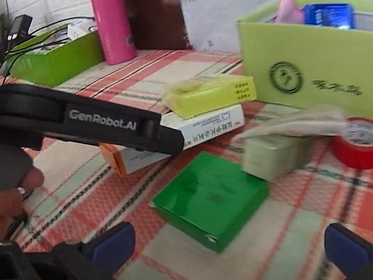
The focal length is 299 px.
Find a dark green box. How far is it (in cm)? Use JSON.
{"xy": [212, 199], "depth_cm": 19.3}
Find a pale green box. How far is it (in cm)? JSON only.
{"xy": [276, 153], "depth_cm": 18.9}
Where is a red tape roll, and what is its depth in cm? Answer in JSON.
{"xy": [360, 143], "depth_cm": 21.4}
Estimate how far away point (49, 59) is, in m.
0.453
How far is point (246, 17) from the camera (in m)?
0.280
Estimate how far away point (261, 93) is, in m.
0.308
